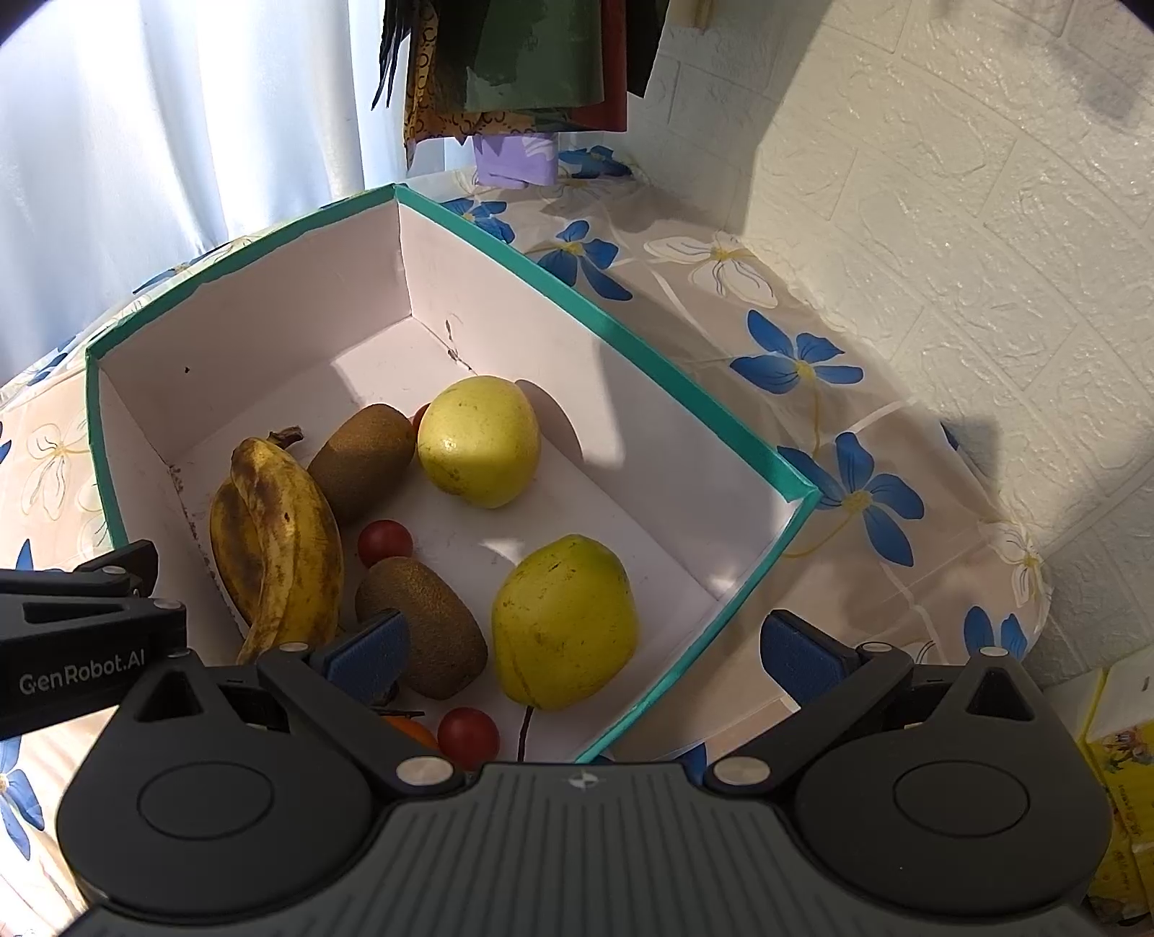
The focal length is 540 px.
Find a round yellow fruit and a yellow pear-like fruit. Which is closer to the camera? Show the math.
Round yellow fruit: pixel (478, 437), depth: about 24.2 cm
Yellow pear-like fruit: pixel (562, 610), depth: about 19.8 cm
Comparison: 19.8 < 24.2
Closer to the camera: yellow pear-like fruit
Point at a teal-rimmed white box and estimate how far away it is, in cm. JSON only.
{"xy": [374, 298], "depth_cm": 32.4}
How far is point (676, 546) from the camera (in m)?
0.27
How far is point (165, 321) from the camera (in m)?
0.21
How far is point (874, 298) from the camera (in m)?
0.36
